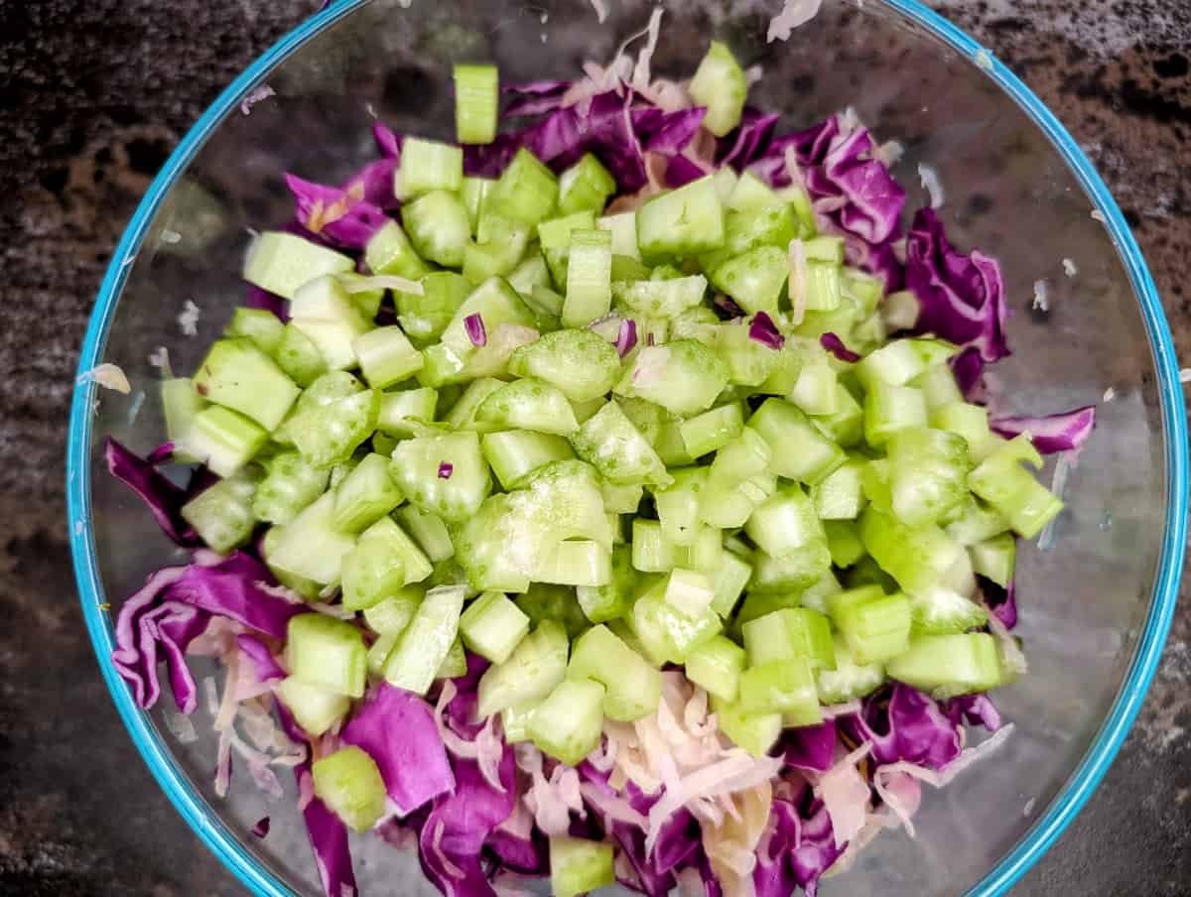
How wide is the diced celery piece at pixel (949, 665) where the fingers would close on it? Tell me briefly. The width across the diced celery piece at pixel (949, 665) works out to 0.5 inches.
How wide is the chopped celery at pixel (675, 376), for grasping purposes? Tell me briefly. The chopped celery at pixel (675, 376) measures 0.5 inches across.
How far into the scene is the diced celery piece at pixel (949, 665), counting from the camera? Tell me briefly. The camera is separated from the diced celery piece at pixel (949, 665) by 11.2 inches.
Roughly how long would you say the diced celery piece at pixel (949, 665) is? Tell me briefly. Along its longest axis, the diced celery piece at pixel (949, 665) measures 0.8 inches.
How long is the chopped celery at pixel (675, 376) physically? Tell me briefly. The estimate for the length of the chopped celery at pixel (675, 376) is 0.7 inches.
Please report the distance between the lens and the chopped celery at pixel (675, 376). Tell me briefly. The estimated depth of the chopped celery at pixel (675, 376) from the camera is 10.5 inches.
